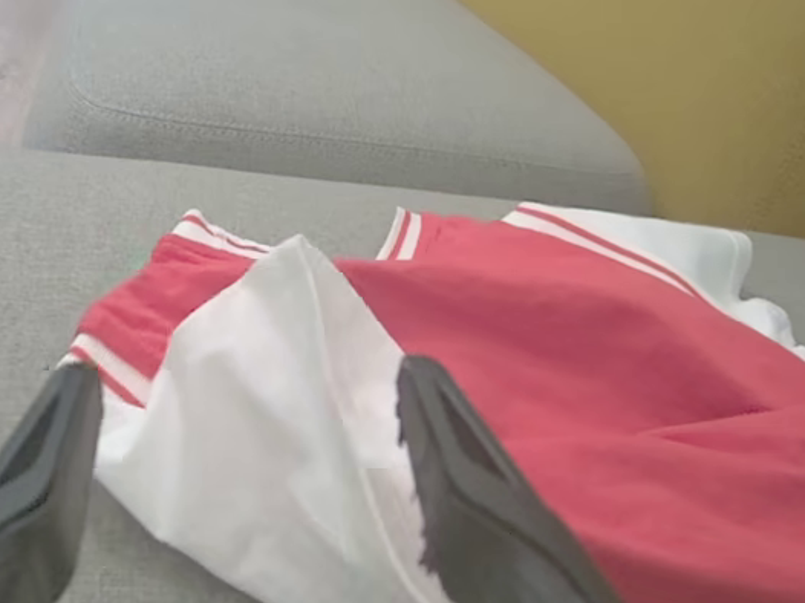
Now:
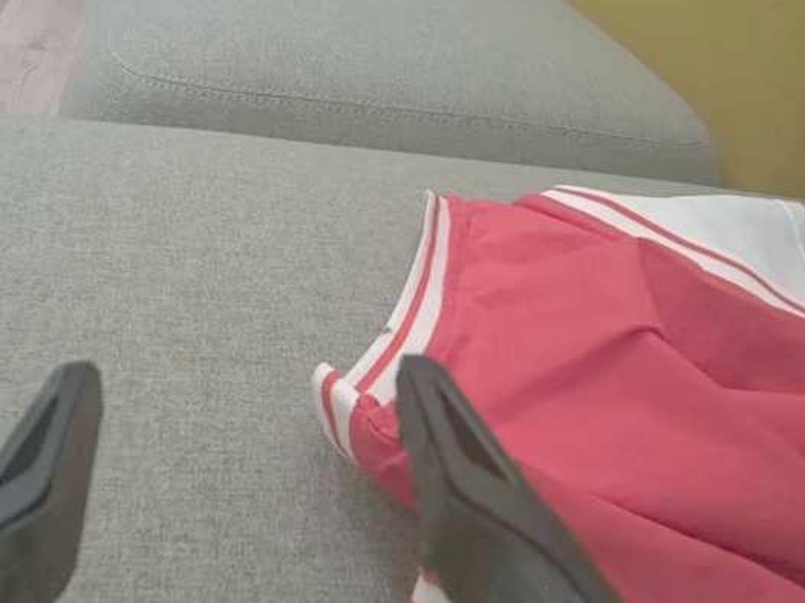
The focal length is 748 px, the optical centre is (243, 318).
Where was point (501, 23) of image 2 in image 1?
[447, 60]
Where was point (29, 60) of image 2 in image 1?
out of view
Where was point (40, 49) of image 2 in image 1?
[2, 77]
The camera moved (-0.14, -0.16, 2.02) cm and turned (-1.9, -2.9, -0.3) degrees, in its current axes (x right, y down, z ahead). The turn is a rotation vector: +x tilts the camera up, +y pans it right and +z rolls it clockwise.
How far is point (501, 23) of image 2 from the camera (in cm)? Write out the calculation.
In image 1: (447, 60)
Lens distortion: small
With the camera's turn undone = (447, 60) rotated by (1.9, 2.9, 0.3) degrees = (493, 29)
Parallax in x = 493 − 501 = -8 px, too small to triangulate
Depth ≈ 68.7 cm
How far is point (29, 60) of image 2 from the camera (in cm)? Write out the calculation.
In image 1: out of view, so can't triangulate
Depth ≈ 141.5 cm
